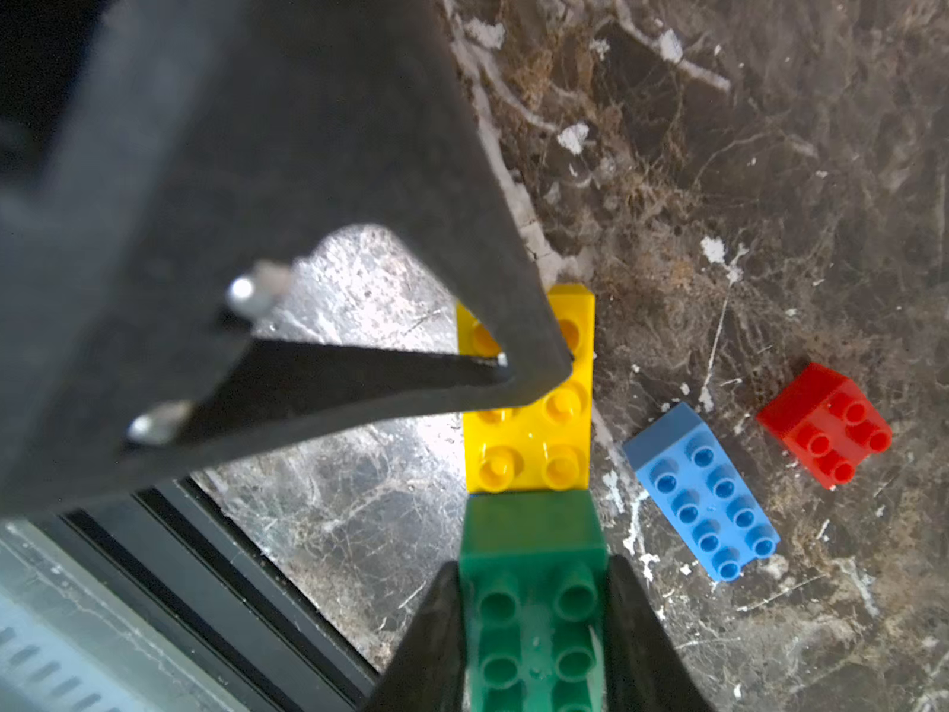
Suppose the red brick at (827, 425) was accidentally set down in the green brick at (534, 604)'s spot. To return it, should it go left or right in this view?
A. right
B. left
A. right
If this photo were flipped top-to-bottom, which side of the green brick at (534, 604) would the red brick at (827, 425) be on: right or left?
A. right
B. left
A. right
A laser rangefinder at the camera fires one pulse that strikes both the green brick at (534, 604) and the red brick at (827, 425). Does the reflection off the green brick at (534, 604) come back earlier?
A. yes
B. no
A. yes
